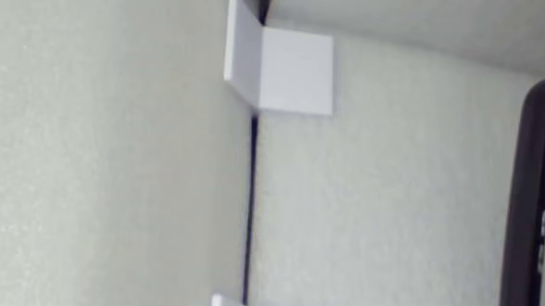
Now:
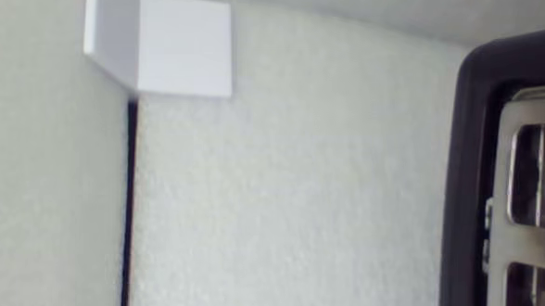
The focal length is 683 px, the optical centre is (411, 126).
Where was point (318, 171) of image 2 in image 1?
[400, 179]
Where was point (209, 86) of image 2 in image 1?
[315, 105]
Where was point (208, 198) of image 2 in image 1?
[311, 198]
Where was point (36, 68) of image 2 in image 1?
[193, 90]
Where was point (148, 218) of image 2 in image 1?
[266, 211]
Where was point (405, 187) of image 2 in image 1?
[473, 197]
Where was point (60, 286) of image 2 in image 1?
[205, 259]
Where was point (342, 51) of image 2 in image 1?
[423, 78]
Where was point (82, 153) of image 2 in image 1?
[221, 157]
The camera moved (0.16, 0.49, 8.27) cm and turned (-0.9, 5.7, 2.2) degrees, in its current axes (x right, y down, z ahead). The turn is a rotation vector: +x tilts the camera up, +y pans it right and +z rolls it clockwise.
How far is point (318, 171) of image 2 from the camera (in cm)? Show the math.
Match in image 1: (400, 179)
Lens distortion: small
Without the rotation = (400, 179) rotated by (0.9, -5.7, -2.2) degrees = (334, 170)
Disparity in x = 334 - 318 = 16 px
Pixels from centre = 334 - 411 = -77 px
Depth = (focal length × move right - pixels from centre × move ahead) / disparity = (683 × 0.16 - (-77) × 8.27) / 16 = (109.28 - (-636.79)) / 16 = 746.07 / 16 = 46.6 cm
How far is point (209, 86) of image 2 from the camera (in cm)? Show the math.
Match in image 1: (315, 105)
Lens distortion: small
Without the rotation = (315, 105) rotated by (0.9, -5.7, -2.2) degrees = (243, 99)
Disparity in x = 243 - 209 = 34 px
Pixels from centre = 243 - 411 = -168 px
Depth = (focal length × move right - pixels from centre × move ahead) / disparity = (683 × 0.16 - (-168) × 8.27) / 34 = (109.28 - (-1389.36)) / 34 = 1498.64 / 34 = 44.1 cm
